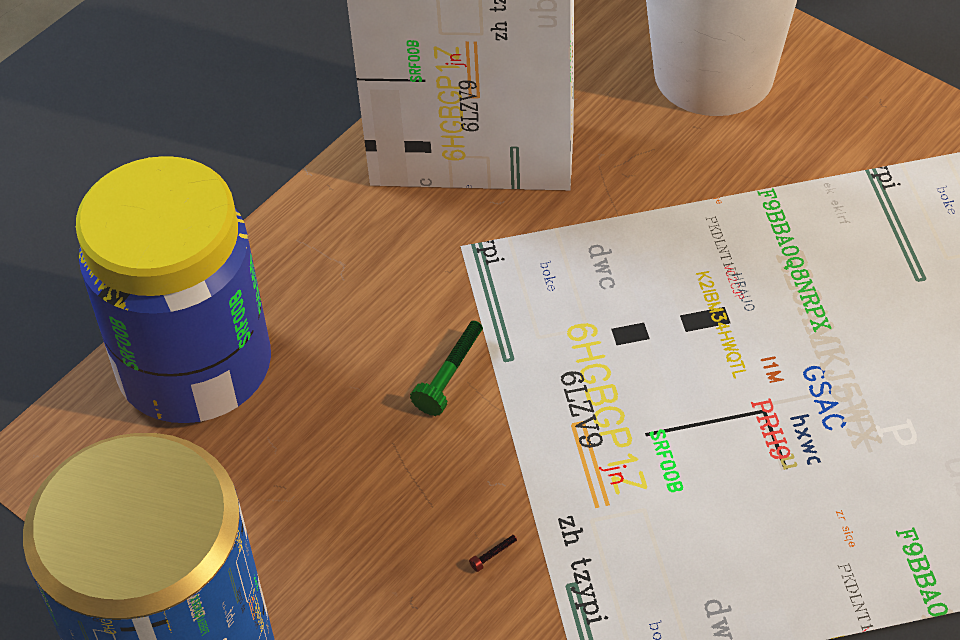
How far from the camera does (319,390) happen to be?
0.752 meters

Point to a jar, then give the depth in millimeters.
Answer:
[173, 288], 677 millimeters

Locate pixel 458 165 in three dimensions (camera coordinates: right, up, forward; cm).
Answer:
(-0.9, 6.5, 80.2)

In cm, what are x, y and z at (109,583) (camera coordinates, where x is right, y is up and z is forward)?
(-11.0, -7.8, 56.1)

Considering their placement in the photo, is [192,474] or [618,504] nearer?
[192,474]

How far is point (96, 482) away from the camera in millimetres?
583

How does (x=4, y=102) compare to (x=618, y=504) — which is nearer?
(x=618, y=504)

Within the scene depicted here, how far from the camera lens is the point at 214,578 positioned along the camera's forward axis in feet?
1.862

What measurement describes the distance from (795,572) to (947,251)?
16.9 centimetres

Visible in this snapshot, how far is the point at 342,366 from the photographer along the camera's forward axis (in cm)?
75.8

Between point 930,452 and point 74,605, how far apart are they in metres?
0.335

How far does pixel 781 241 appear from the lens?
0.789 meters

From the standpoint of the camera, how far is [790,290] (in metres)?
0.773

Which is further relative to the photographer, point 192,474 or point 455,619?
point 455,619

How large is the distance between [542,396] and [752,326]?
0.091 metres

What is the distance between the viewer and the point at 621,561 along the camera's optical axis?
69.9 centimetres

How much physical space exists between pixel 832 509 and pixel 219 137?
317mm

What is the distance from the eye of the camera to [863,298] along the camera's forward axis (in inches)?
30.29
